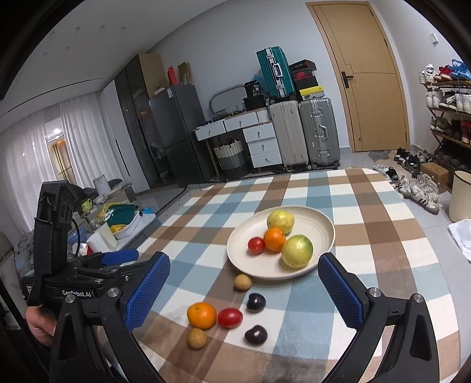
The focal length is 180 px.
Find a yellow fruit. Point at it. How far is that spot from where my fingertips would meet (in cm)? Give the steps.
Where the fingertips would meet: pixel (245, 254), depth ≈ 12.9 cm
Yellow fruit: pixel (282, 220), depth ≈ 33.6 cm
Ahead = object depth - fingertip depth = 33.6 - 12.9 = 20.7 cm
Right of the fingertips ≈ 7.1 cm
Down from the fingertips ≈ -0.6 cm
Total distance = √(ahead² + right² + down²) = √(20.7² + 7.1² + (-0.6)²) = 21.9 cm
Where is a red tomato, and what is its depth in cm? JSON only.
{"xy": [229, 318], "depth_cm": 20.2}
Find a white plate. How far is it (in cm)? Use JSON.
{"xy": [313, 224], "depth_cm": 36.1}
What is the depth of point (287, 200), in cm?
50.2
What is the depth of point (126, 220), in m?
0.83
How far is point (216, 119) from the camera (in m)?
2.11
